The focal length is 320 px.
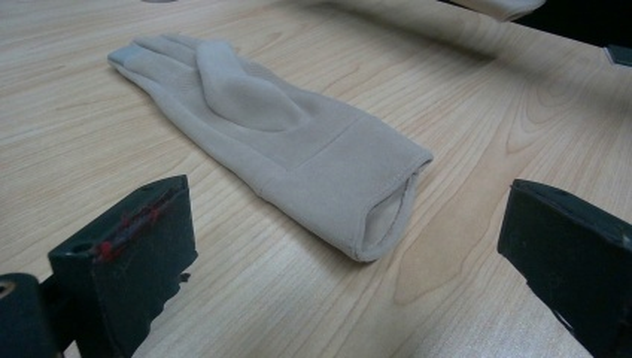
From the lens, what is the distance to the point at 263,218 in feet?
0.499

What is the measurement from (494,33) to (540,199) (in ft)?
1.083

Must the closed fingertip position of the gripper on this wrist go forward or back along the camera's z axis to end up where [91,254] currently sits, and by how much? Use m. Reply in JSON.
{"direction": "back", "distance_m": 0.060}

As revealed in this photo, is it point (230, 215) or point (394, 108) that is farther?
point (394, 108)

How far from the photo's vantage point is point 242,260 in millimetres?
136

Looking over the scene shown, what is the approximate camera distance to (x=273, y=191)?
159mm

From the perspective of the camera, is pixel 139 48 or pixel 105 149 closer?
pixel 105 149

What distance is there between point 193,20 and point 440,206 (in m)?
0.299

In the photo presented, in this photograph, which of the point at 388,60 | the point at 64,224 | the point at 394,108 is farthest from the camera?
the point at 388,60

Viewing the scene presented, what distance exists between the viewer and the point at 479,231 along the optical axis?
0.501 ft

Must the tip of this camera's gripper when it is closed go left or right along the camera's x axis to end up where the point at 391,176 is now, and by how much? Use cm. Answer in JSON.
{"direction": "right", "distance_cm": 2.8}

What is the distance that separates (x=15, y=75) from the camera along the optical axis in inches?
9.09

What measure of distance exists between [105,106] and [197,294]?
155 millimetres

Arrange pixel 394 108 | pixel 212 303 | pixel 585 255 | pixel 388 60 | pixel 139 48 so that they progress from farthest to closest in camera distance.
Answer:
pixel 388 60 → pixel 139 48 → pixel 394 108 → pixel 212 303 → pixel 585 255

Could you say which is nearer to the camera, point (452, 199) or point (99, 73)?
point (452, 199)

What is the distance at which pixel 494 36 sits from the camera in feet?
1.071

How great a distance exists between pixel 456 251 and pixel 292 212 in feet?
0.249

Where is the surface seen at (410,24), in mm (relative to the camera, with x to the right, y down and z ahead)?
(100, -164, 341)

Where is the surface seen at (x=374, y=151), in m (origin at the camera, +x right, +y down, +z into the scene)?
(0.032, -0.015, 0.175)

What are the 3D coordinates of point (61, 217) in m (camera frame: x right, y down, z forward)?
(-0.116, 0.017, 0.146)

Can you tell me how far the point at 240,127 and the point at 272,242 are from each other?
0.087 meters

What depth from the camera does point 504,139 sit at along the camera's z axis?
0.206m

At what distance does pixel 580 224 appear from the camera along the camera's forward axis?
64 millimetres

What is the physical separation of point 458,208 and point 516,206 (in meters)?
0.085

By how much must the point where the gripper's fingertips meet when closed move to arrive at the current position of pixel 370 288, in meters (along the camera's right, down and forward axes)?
(0.012, 0.036, 0.016)

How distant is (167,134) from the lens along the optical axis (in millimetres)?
192

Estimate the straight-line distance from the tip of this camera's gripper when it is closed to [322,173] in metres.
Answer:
0.054
